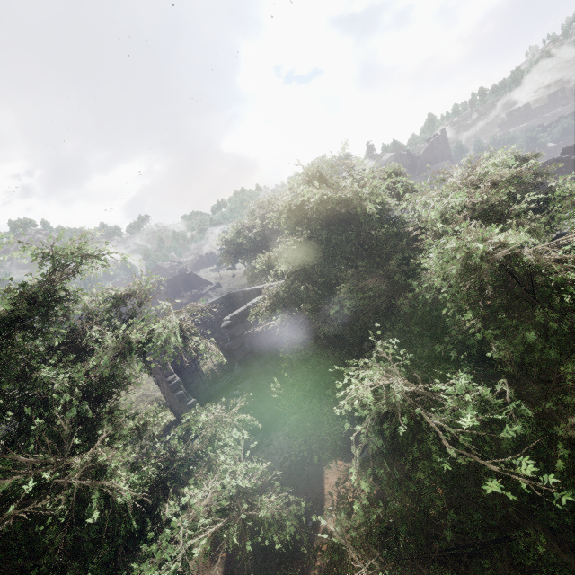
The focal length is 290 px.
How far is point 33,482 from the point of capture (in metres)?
3.05

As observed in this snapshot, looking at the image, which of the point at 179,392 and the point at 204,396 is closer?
the point at 179,392

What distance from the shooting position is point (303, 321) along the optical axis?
6.39 meters

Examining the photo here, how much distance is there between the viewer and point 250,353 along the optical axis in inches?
445

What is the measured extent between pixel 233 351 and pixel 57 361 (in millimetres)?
5693

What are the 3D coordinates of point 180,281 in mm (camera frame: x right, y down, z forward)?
(-20819, -1132, 55750)

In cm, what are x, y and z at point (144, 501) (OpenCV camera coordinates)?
(-196, 293, 393)

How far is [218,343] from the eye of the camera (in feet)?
54.5

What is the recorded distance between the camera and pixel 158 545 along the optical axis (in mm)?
3248

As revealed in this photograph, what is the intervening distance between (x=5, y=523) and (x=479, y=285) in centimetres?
474

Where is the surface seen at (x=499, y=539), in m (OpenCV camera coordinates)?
(1.83, 2.17, 2.48)

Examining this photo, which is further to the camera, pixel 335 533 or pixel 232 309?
pixel 232 309

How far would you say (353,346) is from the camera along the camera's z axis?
23.8 ft

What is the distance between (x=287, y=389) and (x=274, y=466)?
5.66m

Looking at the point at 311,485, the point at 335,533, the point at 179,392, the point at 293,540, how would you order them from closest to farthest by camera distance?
the point at 335,533 < the point at 293,540 < the point at 311,485 < the point at 179,392

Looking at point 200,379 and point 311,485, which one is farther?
point 200,379

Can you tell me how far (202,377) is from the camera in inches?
616

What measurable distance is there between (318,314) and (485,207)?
378 centimetres

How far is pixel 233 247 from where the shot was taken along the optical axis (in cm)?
2386

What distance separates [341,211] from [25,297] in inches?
209

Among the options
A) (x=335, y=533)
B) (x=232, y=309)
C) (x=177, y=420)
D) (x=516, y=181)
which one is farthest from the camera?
(x=232, y=309)

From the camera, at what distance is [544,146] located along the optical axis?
68.9 m

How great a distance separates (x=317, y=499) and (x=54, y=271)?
28.1 feet
